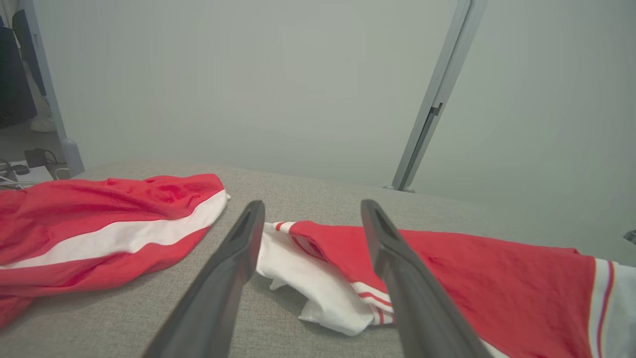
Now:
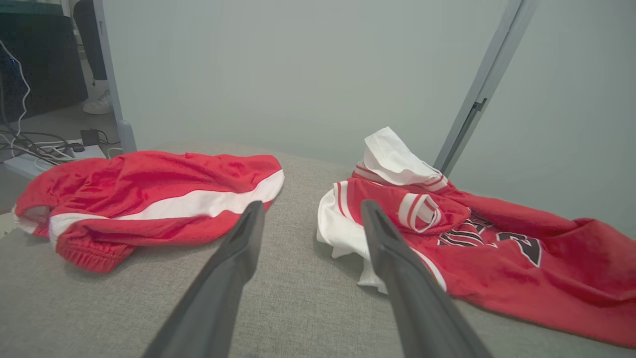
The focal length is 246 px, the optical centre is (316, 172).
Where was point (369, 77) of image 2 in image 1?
[327, 85]
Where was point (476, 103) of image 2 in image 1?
[432, 108]
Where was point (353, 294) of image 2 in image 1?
[291, 332]
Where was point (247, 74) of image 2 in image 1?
[199, 85]
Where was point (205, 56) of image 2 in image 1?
[153, 68]
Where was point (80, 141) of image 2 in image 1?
[24, 163]
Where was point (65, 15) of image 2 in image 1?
[6, 27]
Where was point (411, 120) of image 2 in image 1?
[372, 127]
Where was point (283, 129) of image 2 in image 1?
[242, 140]
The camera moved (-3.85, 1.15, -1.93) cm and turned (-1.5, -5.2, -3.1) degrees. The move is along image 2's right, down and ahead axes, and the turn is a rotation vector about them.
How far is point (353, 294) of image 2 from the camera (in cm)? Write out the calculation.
In image 1: (291, 332)
Lens distortion: small
With the camera's turn undone = (291, 332) rotated by (1.5, 5.2, 3.1) degrees = (305, 321)
Shift in x = 305 - 353 = -48 px
Pixels from centre = 305 - 316 = -11 px
Depth = (focal length × move right - pixels from centre × move ahead) / shift = (246 × (-3.85) - (-11) × (-1.93)) / (-48) = (-947.1 - 21.23) / (-48) = -968.33 / (-48) = 20.2 cm
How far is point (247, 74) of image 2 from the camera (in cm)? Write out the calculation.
In image 1: (199, 85)
Lens distortion: small
With the camera's turn undone = (199, 85) rotated by (1.5, 5.2, 3.1) degrees = (229, 76)
Shift in x = 229 - 247 = -18 px
Pixels from centre = 229 - 316 = -87 px
Depth = (focal length × move right - pixels from centre × move ahead) / shift = (246 × (-3.85) - (-87) × (-1.93)) / (-18) = (-947.1 - 167.91) / (-18) = -1115.01 / (-18) = 61.9 cm
